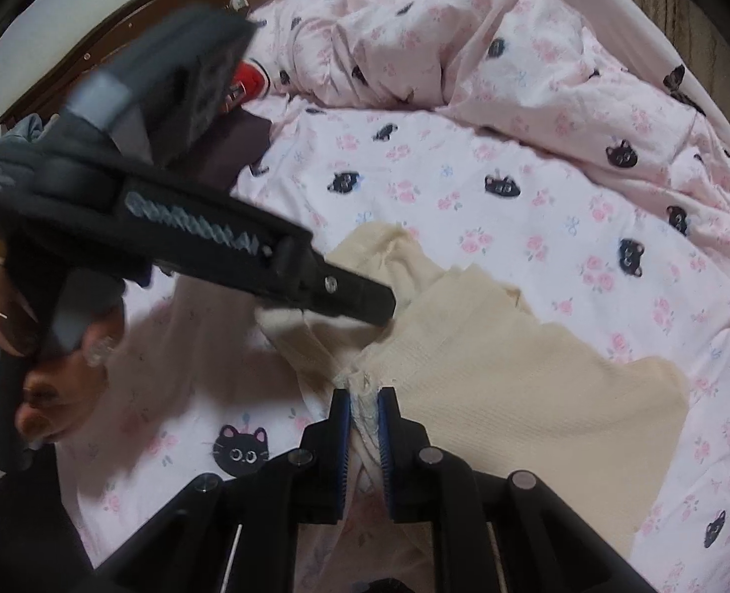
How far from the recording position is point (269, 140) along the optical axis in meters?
0.345

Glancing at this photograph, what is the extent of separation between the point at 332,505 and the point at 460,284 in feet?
0.413

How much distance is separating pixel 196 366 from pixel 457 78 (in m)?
0.374

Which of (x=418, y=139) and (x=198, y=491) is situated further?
(x=418, y=139)

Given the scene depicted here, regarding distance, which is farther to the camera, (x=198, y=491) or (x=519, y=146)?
(x=519, y=146)

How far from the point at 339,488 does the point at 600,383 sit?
0.133 metres

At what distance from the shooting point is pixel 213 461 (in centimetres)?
12.1

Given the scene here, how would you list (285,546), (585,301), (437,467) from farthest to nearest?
(585,301)
(437,467)
(285,546)

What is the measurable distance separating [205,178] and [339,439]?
0.267 m

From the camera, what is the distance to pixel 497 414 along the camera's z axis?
0.117m

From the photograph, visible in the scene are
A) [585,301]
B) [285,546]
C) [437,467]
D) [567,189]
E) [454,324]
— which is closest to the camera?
[285,546]

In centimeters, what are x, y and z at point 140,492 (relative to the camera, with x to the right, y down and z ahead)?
(-12.2, 10.3, 10.5)

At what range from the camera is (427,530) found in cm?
9.6

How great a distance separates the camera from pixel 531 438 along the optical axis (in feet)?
0.351

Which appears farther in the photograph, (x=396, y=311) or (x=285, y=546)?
(x=396, y=311)

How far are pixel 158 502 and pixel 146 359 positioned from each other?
9.3 centimetres

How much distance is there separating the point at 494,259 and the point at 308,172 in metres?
0.195

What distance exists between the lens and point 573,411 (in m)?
0.108

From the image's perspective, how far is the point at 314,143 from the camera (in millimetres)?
332

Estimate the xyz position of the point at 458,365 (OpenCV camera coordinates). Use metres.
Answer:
(0.043, 0.031, 0.134)

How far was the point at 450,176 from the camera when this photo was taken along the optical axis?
25.4cm

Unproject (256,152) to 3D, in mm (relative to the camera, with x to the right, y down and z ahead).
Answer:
(-126, -171, 316)

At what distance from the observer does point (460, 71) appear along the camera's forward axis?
0.266 metres
